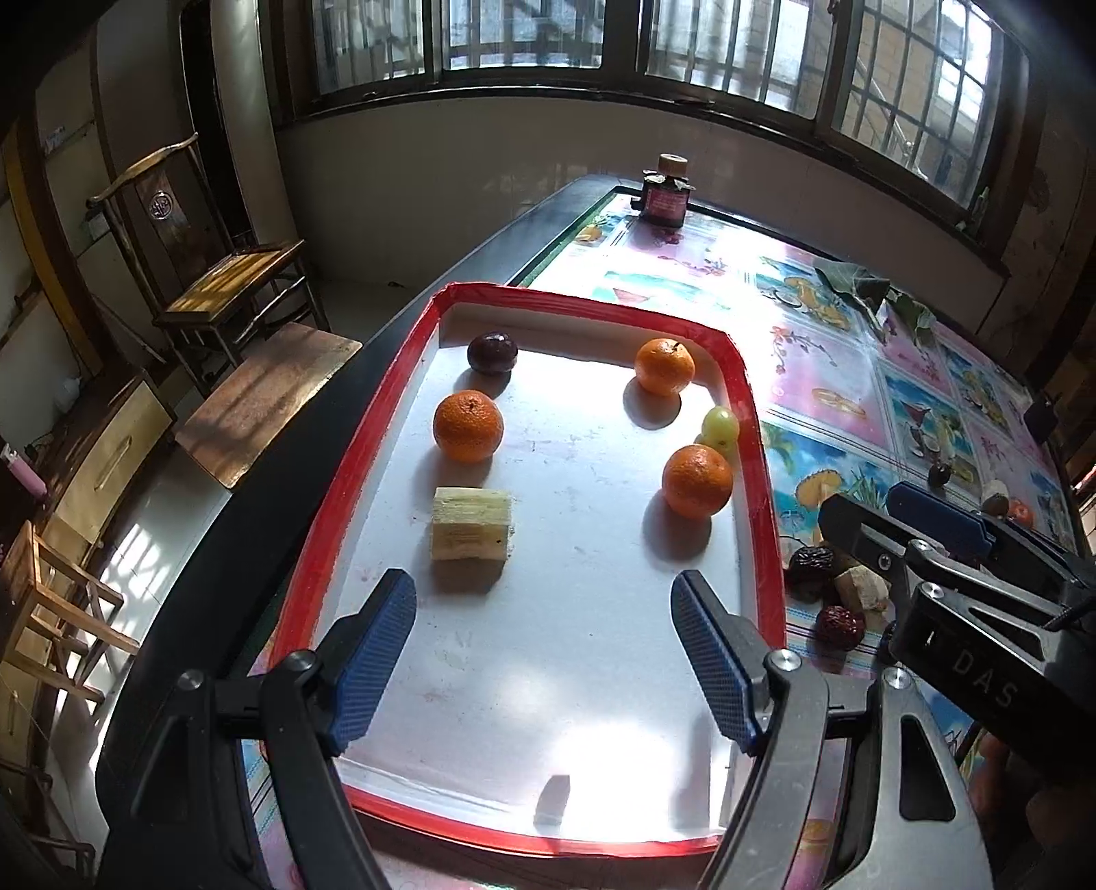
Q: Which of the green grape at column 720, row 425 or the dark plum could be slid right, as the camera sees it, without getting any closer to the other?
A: The green grape.
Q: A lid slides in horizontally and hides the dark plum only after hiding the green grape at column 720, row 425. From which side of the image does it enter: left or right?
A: Right.
